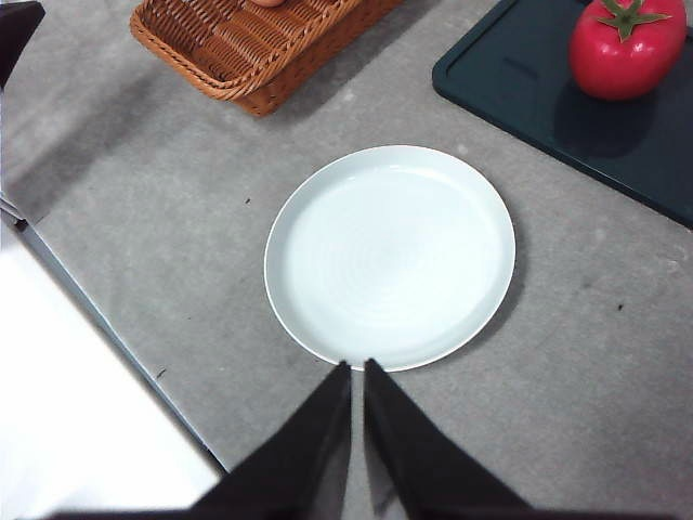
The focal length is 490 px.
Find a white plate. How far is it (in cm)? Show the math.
Position in the image: (391, 256)
Edges: (264, 258), (514, 258)
Size in pixels = 514 − 264 = 250 px
Actual size ≈ 18.4 cm
Depth = focal length × actual size / size in pixels = 490 × 18.4 / 250 = 36.1 cm
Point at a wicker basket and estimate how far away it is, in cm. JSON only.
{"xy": [255, 39], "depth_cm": 50.7}
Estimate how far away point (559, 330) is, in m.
0.322
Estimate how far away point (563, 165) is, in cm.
37.6
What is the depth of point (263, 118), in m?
0.467
